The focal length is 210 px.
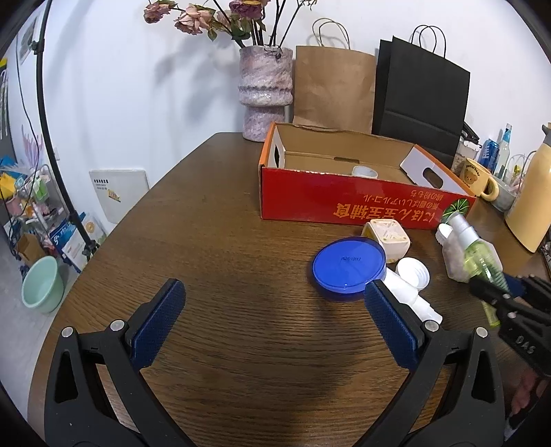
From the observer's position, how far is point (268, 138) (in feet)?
0.95

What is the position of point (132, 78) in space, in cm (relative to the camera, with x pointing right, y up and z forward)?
(-47.6, 47.1, 47.8)

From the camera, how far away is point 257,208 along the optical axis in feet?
0.90

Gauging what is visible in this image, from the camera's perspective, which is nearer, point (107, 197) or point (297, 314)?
point (297, 314)

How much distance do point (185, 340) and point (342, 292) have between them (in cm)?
12.7

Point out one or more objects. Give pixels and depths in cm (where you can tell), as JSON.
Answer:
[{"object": "yellow flask", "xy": [528, 203]}, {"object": "small white jar", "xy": [365, 171], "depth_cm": 33.4}, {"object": "black bag", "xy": [419, 89], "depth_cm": 34.0}, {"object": "brown paper bag", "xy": [332, 93], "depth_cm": 43.0}, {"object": "blue round lid", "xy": [346, 265], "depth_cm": 16.5}]

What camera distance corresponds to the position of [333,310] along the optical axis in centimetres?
16.3

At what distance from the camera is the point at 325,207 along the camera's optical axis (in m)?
0.24

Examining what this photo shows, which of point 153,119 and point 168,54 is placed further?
point 153,119

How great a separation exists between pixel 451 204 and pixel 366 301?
236 millimetres

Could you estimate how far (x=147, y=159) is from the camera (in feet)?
2.20

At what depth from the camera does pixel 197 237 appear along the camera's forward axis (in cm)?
22.6

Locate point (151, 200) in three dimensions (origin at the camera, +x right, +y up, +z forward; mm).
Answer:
(-185, 26, 282)

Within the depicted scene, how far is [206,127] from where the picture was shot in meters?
0.58

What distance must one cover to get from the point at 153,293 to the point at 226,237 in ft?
0.33

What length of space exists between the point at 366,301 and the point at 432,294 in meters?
0.14

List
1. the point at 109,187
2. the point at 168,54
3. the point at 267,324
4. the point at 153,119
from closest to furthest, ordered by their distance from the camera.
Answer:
the point at 267,324 → the point at 168,54 → the point at 153,119 → the point at 109,187

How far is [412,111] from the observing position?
376 millimetres
